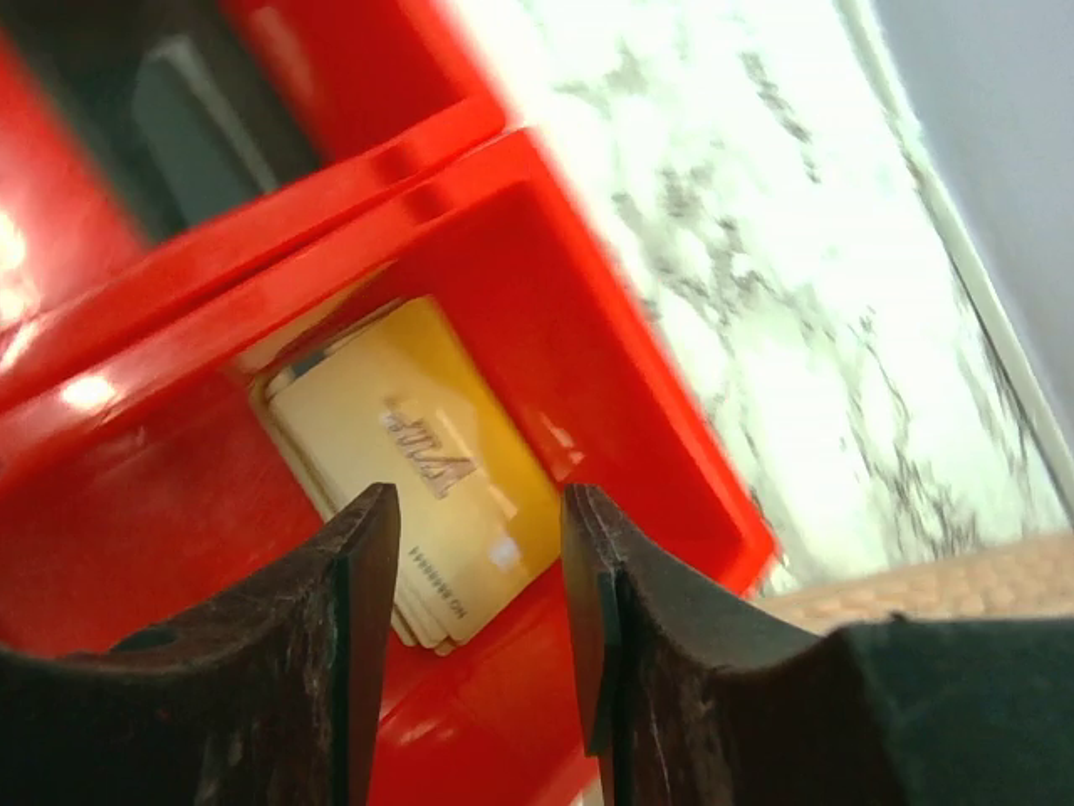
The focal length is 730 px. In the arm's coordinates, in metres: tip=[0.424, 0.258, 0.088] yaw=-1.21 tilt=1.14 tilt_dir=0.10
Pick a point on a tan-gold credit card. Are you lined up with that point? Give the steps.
Tan-gold credit card: at (388, 415)
Going straight down, the gripper lands at: (374, 514)
Offset right in the image ≈ 0.000 m
Offset up in the image ≈ 0.027 m
Image right, in the arm's axes = (cos(yaw), sin(yaw)) = (cos(-1.21), sin(-1.21)) = (0.353, -0.936)
Image up, in the arm's axes = (-sin(yaw), cos(yaw)) = (0.936, 0.353)
Move = offset right × image right + offset up × image up = 0.000 × (0.353, -0.936) + 0.027 × (0.936, 0.353) = (0.025, 0.010) m
Target = tip + move = (0.424, 0.258) + (0.025, 0.010) = (0.449, 0.268) m
Length of the move = √(0.025² + 0.010²) = 0.027 m
Lined up (within 0.02 m)? 0.027 ≥ 0.02, so no
